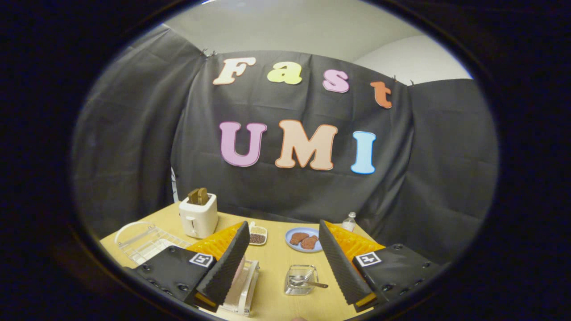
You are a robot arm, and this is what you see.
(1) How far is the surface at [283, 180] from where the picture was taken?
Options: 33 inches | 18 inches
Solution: 33 inches
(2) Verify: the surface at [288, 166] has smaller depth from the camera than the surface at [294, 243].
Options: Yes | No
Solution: No
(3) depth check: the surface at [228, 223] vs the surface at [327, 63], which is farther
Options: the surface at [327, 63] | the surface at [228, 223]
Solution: the surface at [327, 63]
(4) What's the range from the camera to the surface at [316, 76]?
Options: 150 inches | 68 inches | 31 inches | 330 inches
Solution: 31 inches
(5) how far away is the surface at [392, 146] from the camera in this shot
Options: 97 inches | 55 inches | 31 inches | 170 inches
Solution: 31 inches
